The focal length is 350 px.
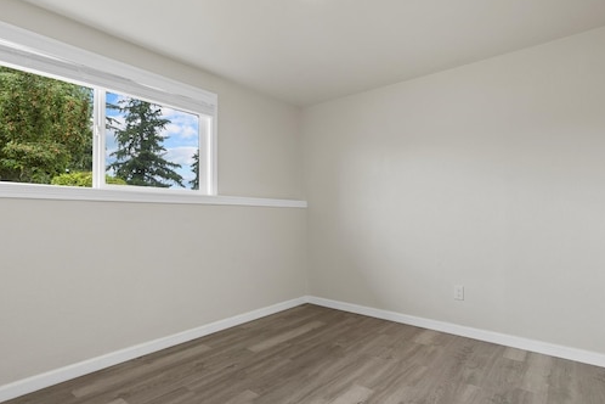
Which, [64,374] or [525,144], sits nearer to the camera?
[64,374]

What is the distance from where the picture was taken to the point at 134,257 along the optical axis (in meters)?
2.55

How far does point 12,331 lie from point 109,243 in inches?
28.0

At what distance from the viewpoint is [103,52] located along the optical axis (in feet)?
8.16

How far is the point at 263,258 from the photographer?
11.8 feet

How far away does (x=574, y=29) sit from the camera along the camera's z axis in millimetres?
2497

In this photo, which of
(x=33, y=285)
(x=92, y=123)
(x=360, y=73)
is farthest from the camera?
(x=360, y=73)

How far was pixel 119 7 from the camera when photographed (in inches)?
86.7

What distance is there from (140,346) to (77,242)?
879 mm

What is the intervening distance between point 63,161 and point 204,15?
1.32m

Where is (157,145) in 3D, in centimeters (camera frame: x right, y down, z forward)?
(-120, -46, 293)

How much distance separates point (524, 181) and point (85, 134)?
126 inches

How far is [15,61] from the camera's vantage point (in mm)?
2093

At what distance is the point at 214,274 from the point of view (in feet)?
10.2

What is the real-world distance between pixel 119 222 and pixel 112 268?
32 cm

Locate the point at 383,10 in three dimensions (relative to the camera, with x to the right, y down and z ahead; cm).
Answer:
(50, -118, 225)

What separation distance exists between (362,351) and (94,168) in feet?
7.72

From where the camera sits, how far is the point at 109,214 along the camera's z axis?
2.43 meters

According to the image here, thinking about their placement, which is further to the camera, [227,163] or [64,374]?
[227,163]

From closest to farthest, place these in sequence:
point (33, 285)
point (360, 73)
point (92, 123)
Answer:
point (33, 285)
point (92, 123)
point (360, 73)

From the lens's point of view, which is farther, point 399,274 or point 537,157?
point 399,274

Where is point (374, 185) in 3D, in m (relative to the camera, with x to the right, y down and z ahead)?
(0.72, -0.16, 3.59)

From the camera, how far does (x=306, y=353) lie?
102 inches
